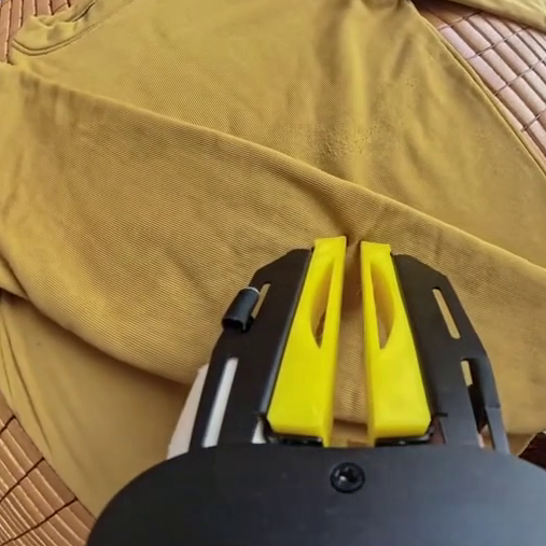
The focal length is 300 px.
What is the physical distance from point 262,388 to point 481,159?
20.6 cm

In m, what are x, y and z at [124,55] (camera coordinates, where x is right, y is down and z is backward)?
(-0.136, -0.168, -0.201)

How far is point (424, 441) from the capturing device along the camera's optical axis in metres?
0.059

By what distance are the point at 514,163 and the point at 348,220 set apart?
5.52 inches

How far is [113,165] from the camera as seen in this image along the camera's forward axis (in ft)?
0.627

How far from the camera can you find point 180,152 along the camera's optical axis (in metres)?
0.184

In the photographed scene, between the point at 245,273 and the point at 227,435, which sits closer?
the point at 227,435

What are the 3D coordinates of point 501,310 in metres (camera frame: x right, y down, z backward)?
(0.142, 0.028, -0.154)

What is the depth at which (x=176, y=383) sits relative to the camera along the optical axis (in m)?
0.180

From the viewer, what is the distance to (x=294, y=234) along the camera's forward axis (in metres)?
0.172

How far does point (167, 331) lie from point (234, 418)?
0.384 feet

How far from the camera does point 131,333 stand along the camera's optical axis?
0.565 ft

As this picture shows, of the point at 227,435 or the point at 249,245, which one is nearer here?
the point at 227,435

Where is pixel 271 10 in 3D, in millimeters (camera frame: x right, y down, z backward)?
(-16, -212, -194)

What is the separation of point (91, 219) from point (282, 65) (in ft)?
0.550

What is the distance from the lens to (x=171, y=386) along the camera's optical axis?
180 millimetres

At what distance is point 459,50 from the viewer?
0.594ft

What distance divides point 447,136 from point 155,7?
0.917ft

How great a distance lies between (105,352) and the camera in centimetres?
17.8

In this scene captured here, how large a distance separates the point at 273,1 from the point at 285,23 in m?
0.034

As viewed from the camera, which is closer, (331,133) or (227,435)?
(227,435)
